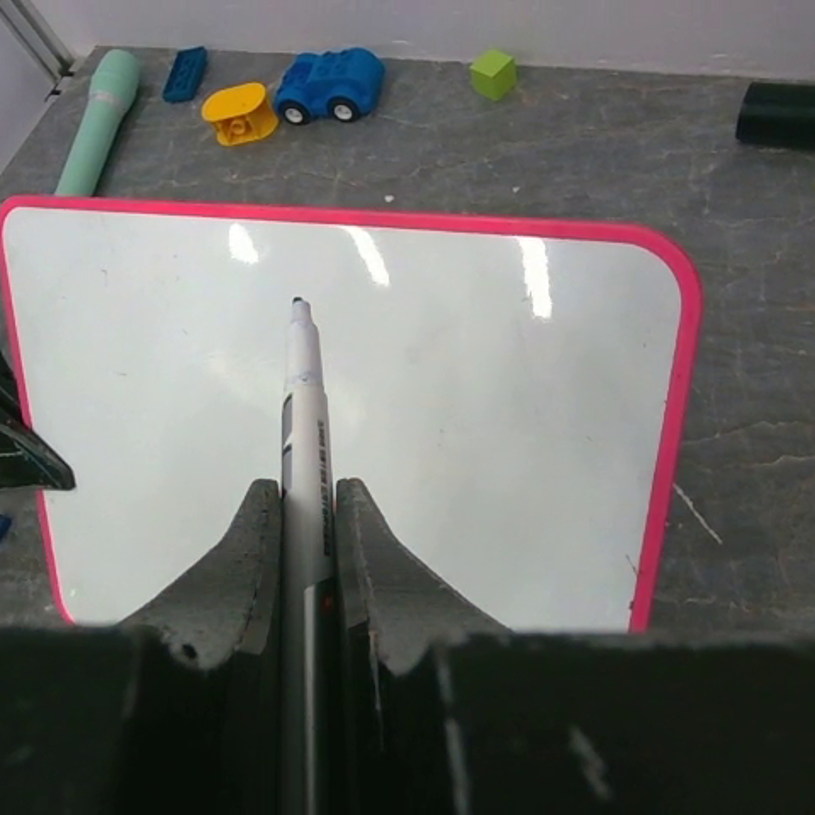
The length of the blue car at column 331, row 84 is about 0.091 metres.
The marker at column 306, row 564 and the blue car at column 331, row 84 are 0.584 metres apart.
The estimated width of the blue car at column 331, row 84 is 0.053 metres.
